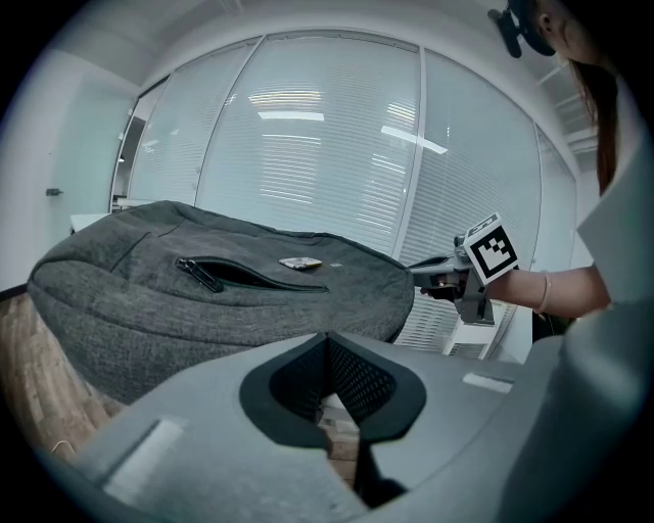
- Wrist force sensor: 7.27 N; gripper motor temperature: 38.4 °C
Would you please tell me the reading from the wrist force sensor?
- The wrist force sensor reads 7.27 N.
- In this picture, how far from the camera is the spot at pixel (228, 177) (millimetres)?
- 664mm
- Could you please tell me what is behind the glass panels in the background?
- White horizontal blinds
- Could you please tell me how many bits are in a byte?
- Eight bits
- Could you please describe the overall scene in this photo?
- A dark grey fabric bag with a partly open zip fills much of the view, with the gripper's jaws in front of it. On the right, someone holds another device with a black-and-white square marker on it. Behind them are large glass panels with blinds, and there is a wood-look floor at the lower left.
